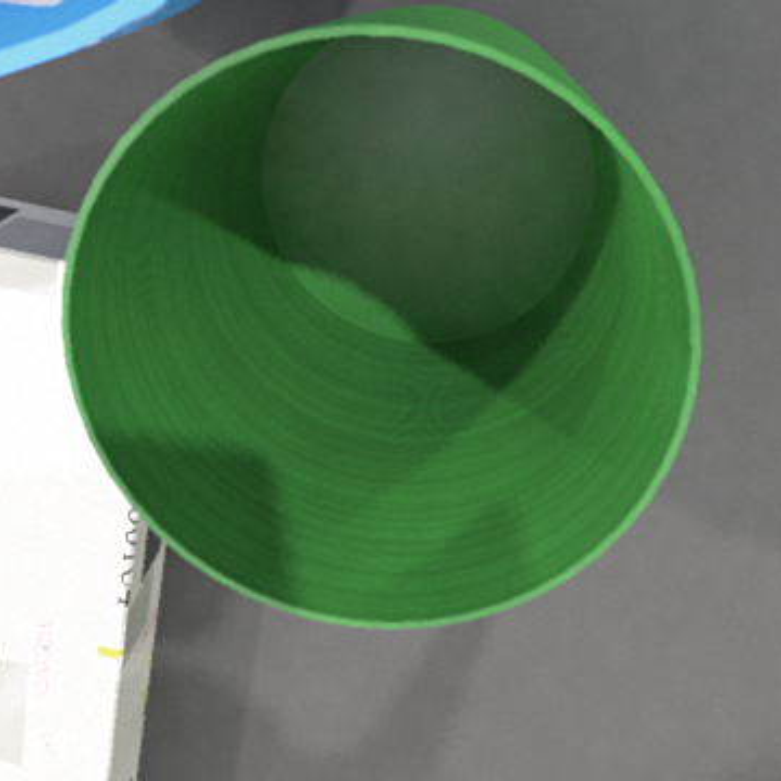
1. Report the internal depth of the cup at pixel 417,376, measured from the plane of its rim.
10.2 centimeters
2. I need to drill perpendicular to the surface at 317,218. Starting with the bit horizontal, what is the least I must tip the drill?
90 deg
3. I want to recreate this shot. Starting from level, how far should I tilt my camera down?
66 deg
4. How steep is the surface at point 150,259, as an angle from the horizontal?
88 deg
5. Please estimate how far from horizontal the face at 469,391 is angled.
87 deg
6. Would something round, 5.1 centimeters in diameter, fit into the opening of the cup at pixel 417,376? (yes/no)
yes
